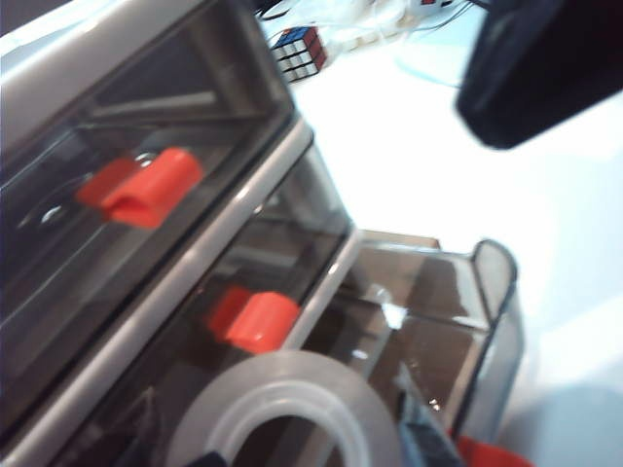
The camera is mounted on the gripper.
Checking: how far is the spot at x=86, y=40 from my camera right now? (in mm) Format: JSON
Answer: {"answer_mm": 98}
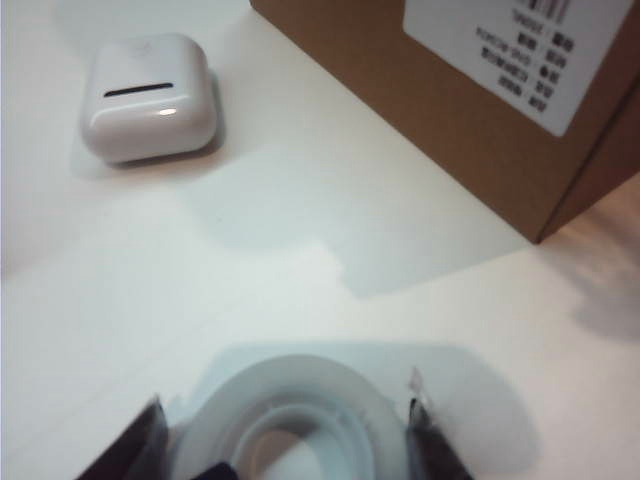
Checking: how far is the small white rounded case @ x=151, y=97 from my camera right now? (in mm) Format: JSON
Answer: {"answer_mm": 142}
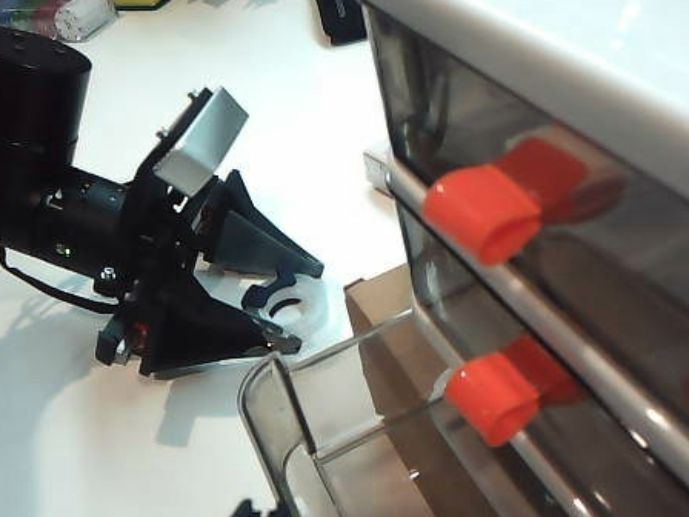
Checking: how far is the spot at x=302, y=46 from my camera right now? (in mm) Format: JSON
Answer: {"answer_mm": 719}
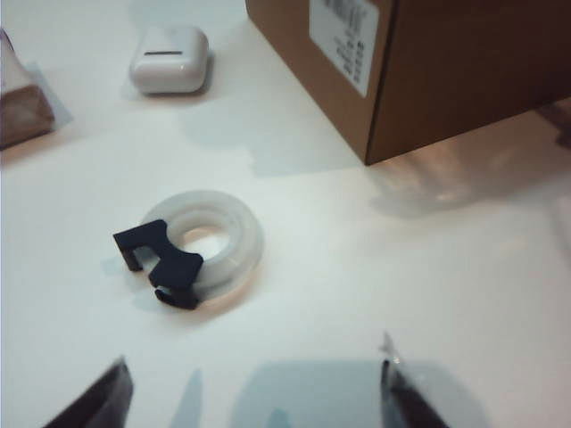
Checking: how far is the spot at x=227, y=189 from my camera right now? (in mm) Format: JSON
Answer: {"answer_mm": 200}
